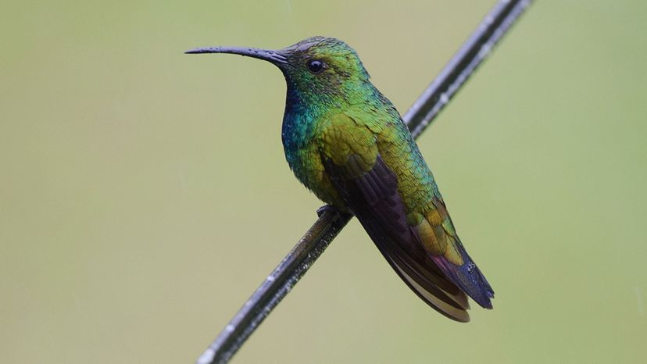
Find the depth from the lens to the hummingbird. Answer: approximately 0.307 m
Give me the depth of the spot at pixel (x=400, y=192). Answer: approximately 0.307 m
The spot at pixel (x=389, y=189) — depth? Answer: approximately 0.305 m
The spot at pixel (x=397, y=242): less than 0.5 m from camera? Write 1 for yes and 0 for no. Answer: 1
